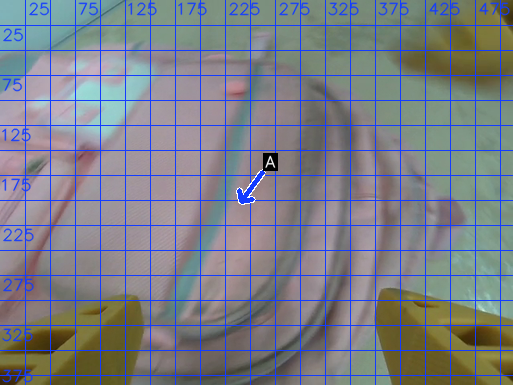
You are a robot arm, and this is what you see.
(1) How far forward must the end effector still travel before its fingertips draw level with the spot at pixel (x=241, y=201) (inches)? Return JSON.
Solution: {"result_in": 3.9}
